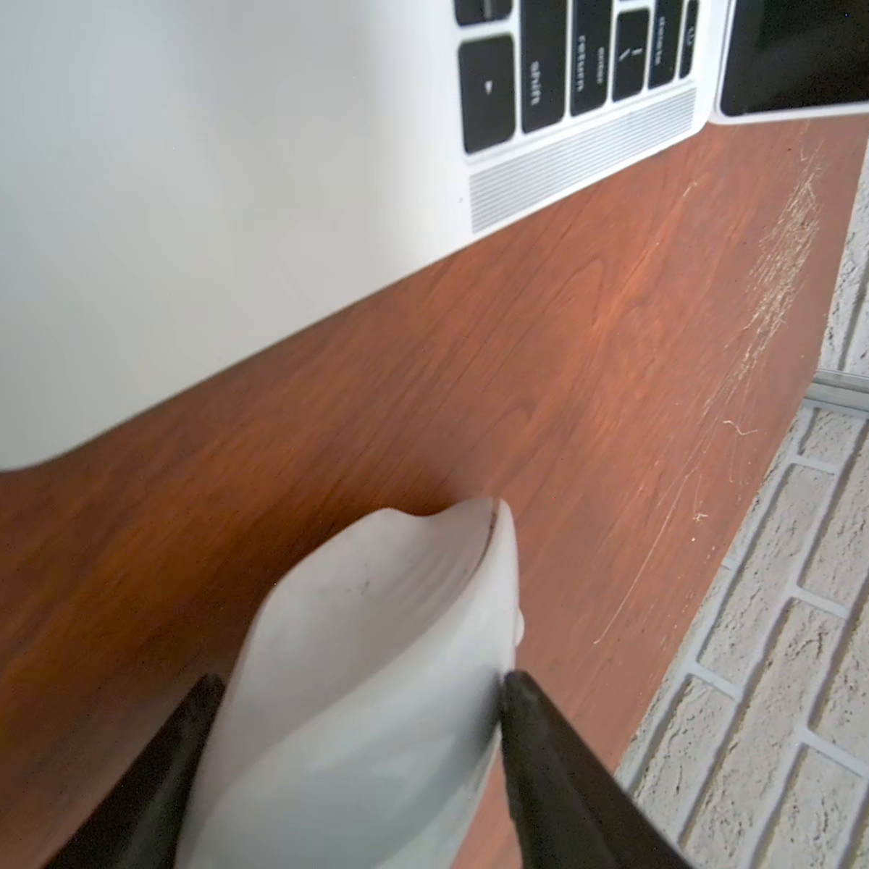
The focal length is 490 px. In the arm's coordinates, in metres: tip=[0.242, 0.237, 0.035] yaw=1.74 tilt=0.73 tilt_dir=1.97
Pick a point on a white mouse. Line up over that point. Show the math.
White mouse: pixel (376, 602)
Where the gripper would land: (373, 704)
Gap right in the picture ≈ 0.000 m
Gap up in the picture ≈ 0.023 m
Picture right, in the arm's axes = (cos(yaw), sin(yaw)) = (cos(1.74), sin(1.74)) = (-0.168, 0.986)
Picture up, in the arm's axes = (-sin(yaw), cos(yaw)) = (-0.986, -0.168)
Move = gap right × picture right + gap up × picture up = 0.000 × (-0.168, 0.986) + 0.023 × (-0.986, -0.168) = (-0.023, -0.004) m
Goal = tip + move = (0.242, 0.237) + (-0.023, -0.004) = (0.219, 0.233) m
Distance to move = √((-0.023)² + (-0.004)²) = 0.023 m
Lined up before moving (within 0.02 m)? 0.023 ≥ 0.02, so no
